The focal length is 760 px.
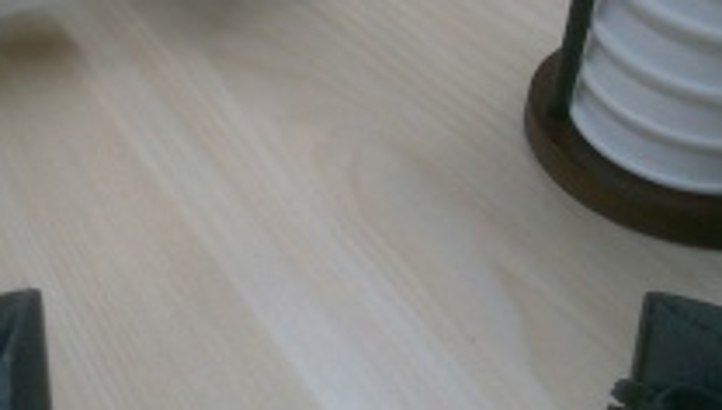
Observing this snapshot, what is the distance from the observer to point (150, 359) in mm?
199

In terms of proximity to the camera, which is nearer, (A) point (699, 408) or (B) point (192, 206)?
(A) point (699, 408)

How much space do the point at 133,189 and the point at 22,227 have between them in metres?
0.038

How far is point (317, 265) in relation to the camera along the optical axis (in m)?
0.226

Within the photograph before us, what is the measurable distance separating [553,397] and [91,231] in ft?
0.479

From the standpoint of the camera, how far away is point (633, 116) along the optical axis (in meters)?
0.228

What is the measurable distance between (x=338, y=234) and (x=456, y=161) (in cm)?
5.2

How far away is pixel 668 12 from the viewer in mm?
206

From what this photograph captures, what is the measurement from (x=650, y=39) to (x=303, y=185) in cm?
10.8

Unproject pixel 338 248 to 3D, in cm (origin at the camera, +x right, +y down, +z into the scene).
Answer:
(-0.7, 1.4, 23.1)

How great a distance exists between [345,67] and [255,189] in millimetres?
76

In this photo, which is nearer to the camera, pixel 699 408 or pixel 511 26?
pixel 699 408

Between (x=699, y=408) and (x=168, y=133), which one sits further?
(x=168, y=133)

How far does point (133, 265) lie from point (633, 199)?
0.491 feet

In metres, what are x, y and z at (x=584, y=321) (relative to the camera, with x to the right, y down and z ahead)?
(0.061, 0.033, 0.214)

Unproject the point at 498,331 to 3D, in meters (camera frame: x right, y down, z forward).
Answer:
(0.037, 0.035, 0.210)

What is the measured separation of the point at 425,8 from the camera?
1.095 ft

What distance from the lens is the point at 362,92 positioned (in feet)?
0.954

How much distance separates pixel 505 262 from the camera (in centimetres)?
22.9

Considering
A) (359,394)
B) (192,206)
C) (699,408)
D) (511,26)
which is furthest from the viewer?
(511,26)

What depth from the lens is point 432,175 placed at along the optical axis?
25.7cm

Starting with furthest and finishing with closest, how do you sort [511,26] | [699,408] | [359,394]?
[511,26], [359,394], [699,408]

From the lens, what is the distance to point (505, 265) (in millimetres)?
228
